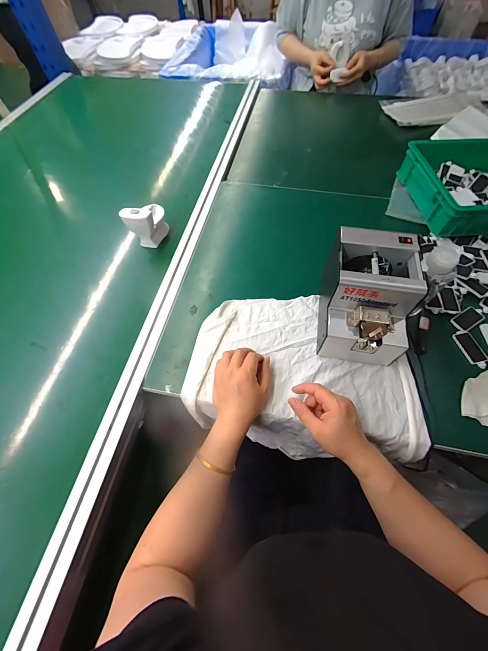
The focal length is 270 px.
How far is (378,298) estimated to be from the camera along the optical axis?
1.323 feet

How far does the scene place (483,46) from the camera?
45.33 inches

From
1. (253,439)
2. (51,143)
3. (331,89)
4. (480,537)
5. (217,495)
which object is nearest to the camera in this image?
(217,495)

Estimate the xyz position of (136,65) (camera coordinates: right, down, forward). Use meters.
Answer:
(-0.733, -1.773, 1.817)

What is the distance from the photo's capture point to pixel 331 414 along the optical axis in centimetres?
37.7

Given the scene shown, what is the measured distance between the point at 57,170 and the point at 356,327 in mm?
2124

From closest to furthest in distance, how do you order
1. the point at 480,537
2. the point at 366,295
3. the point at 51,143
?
1. the point at 366,295
2. the point at 480,537
3. the point at 51,143

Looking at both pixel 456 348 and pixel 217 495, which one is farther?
pixel 456 348

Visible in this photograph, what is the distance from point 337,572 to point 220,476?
0.570 ft

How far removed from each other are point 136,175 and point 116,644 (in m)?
2.391

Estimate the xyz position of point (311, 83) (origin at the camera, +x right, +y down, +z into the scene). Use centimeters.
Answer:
(26.3, -94.8, 104.3)

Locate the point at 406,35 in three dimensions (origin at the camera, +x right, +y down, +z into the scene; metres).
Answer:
(0.574, -1.026, 0.943)

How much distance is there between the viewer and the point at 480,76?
3.706 feet

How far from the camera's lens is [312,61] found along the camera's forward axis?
951 mm

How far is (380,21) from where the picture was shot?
0.905 metres

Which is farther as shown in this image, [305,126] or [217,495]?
[305,126]

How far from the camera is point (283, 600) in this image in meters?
0.226

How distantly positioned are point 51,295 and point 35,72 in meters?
1.202

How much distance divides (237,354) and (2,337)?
4.817 feet

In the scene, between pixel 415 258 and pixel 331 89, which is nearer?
pixel 415 258

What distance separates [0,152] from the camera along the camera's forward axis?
3.238 ft

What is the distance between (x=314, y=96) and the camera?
3.336ft

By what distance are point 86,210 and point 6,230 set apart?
0.838 m
